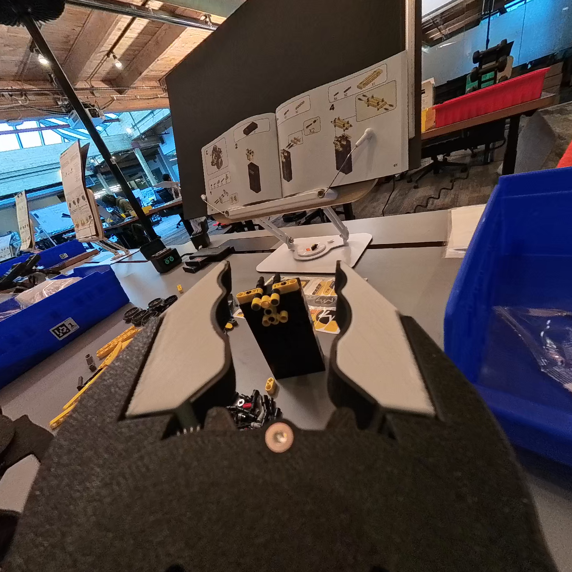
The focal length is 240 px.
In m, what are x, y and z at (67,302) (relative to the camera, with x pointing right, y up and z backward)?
(-0.452, -0.034, -0.496)

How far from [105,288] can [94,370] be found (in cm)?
24.0

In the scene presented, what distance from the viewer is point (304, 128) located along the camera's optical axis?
1.104ft

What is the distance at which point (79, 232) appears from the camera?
1.289 meters

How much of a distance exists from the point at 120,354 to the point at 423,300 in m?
0.317

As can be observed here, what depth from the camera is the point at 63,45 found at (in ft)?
13.079

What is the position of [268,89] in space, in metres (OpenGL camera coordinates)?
(-0.026, 0.294, -0.359)

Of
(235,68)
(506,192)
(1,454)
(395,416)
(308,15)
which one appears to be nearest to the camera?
(395,416)

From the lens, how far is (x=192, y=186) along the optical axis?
50.7 centimetres

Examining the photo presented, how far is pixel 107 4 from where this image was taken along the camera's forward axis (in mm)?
2979

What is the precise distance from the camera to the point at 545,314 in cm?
22.6

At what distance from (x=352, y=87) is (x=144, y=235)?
18.278 ft

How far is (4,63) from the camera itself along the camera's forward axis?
3.851 meters

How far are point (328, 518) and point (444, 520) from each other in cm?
2.0

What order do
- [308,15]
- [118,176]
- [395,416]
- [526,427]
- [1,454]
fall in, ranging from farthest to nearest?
1. [118,176]
2. [308,15]
3. [1,454]
4. [526,427]
5. [395,416]

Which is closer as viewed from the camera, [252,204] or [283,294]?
[283,294]

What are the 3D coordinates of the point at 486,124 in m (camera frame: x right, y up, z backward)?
(1.016, 0.821, -1.217)

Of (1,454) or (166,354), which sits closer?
(166,354)

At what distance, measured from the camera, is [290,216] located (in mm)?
3600

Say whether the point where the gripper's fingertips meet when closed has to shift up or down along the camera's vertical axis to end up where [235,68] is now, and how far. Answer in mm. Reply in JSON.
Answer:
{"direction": "up", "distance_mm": 335}

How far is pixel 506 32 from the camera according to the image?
415.8 cm

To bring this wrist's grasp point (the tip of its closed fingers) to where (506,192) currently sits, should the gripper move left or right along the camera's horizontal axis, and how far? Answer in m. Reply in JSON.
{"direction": "right", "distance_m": 0.268}

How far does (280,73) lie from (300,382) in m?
0.417

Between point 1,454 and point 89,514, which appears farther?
point 1,454

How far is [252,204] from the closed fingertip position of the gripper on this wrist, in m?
0.294

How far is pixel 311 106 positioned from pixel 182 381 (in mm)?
380

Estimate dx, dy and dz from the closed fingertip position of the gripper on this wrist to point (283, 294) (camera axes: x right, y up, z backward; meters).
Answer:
(-0.002, -0.022, -0.054)
